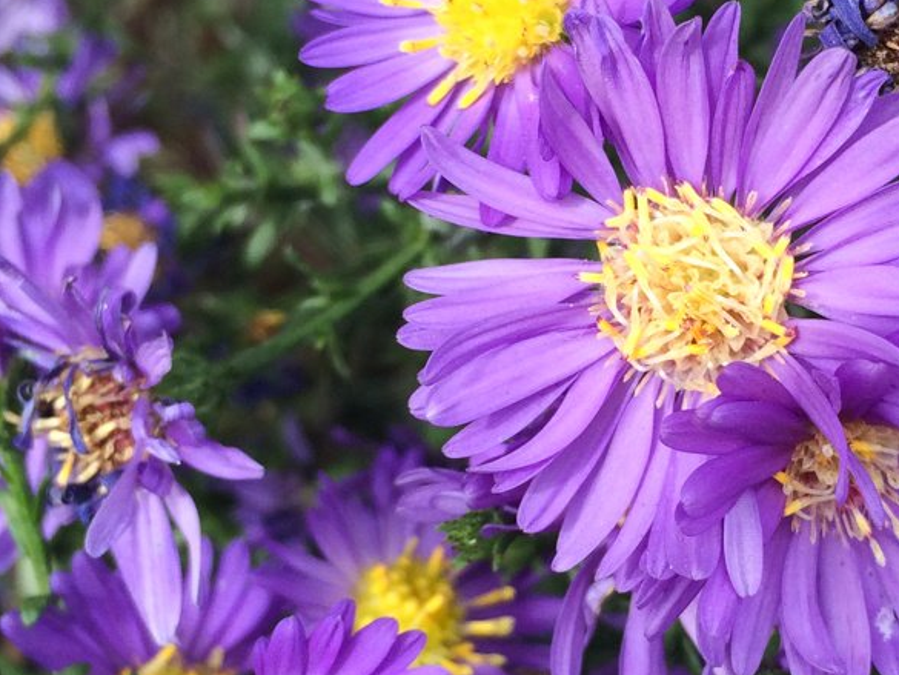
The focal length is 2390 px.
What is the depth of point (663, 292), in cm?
14.0
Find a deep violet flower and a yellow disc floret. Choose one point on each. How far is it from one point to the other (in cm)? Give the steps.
Deep violet flower: at (680, 286), depth ≈ 14.0 cm
Yellow disc floret: at (693, 286), depth ≈ 14.0 cm
Offset in the image plane ≈ 0.1 cm
Depth offset = 14.0 − 14.0 = 0.0 cm
Distance = √(offset in the image plane² + depth offset²) = √(0.1² + 0.0²) = 0.1 cm
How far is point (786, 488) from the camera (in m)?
0.136
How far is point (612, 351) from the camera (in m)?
0.143
